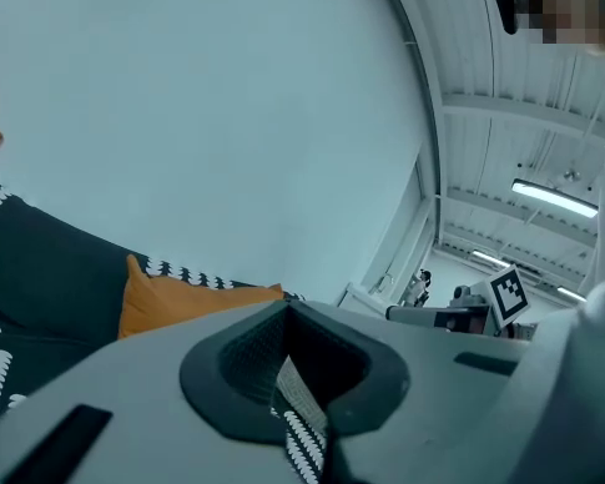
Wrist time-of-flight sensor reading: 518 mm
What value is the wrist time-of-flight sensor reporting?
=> 518 mm
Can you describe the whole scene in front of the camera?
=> A pale gripper surface with a dark, angular opening fills the foreground, with a strip of black-and-white patterned material visible in the opening. Behind it on the left are an orange cushion and dark fabric with a white pattern, against a plain pale wall. On the right, a device with a black-and-white square tag sits beneath a white ribbed ceiling with long lights.
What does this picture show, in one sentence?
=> It shows a tilted wide-angle view past a gripper toward an orange cushion, dark patterned fabric and a tagged device in a high-ceilinged indoor space.
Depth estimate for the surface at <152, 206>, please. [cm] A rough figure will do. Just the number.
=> 42
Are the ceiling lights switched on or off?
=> Switched on
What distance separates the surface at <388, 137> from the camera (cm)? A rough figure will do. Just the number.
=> 115
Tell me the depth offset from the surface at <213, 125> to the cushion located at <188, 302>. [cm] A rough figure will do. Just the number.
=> -8
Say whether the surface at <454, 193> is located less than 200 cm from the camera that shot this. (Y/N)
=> N
